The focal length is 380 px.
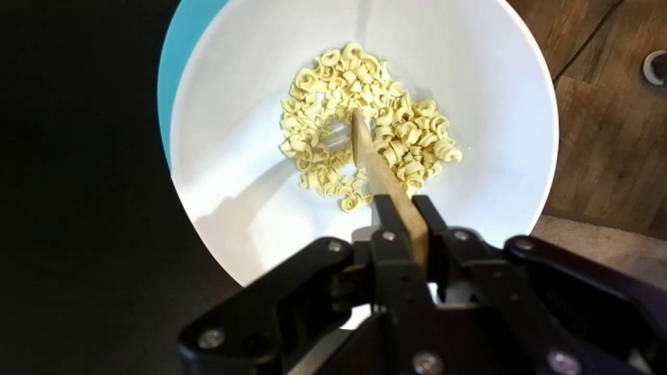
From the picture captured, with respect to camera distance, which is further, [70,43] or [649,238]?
[649,238]

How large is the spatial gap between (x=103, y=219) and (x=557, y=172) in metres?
1.421

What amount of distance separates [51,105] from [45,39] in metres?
0.062

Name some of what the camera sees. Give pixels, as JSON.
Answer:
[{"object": "wooden fork-ended spoon", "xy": [383, 172]}, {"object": "pasta", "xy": [411, 129]}]

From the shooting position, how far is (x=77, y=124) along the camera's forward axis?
394mm

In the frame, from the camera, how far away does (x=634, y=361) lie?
90 mm

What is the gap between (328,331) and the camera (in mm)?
119

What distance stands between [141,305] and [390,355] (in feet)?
1.552

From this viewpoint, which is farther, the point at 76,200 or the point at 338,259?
the point at 76,200

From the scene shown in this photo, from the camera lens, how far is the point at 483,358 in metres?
0.081

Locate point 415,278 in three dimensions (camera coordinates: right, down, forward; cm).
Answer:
(2.0, 2.3, 9.8)

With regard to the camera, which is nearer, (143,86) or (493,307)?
(493,307)

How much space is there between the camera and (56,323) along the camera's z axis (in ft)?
1.499

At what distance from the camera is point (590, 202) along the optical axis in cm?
142.8

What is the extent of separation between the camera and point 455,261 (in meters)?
0.115

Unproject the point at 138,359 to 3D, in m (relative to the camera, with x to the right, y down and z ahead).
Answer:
(-0.251, 0.218, 0.486)

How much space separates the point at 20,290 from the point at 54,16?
306mm

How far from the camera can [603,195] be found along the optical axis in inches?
56.12
